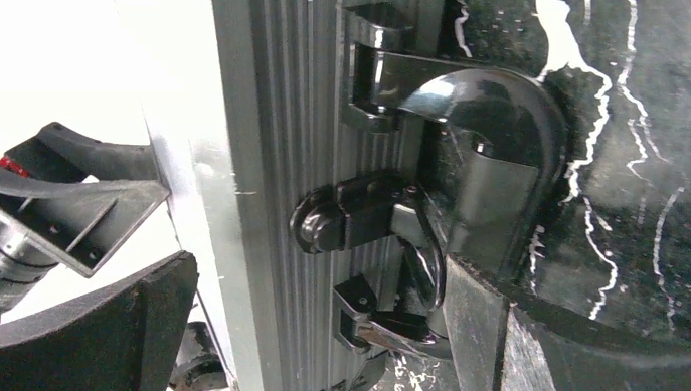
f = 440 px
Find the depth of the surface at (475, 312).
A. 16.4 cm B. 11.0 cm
B

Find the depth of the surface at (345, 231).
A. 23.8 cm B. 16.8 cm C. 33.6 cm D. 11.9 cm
B

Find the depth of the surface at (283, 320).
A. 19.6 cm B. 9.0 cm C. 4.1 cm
A

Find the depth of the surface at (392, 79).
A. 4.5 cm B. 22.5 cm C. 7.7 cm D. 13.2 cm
D

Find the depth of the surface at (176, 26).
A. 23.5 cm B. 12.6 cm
B

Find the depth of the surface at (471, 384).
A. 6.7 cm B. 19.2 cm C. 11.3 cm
C

